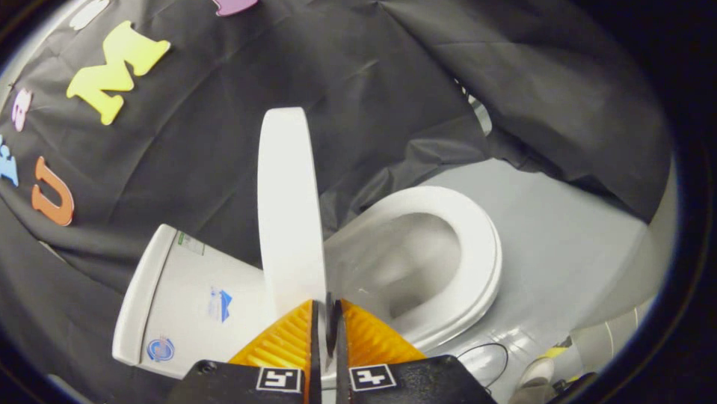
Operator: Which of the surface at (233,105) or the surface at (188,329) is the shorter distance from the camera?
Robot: the surface at (188,329)
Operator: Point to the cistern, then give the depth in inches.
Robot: (191,300), 12.6 in
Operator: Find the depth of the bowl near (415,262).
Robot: 21.3 in
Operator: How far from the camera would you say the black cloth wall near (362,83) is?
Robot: 35.5 in
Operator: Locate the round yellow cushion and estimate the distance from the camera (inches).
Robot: I can't see the round yellow cushion here.
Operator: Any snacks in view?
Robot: no
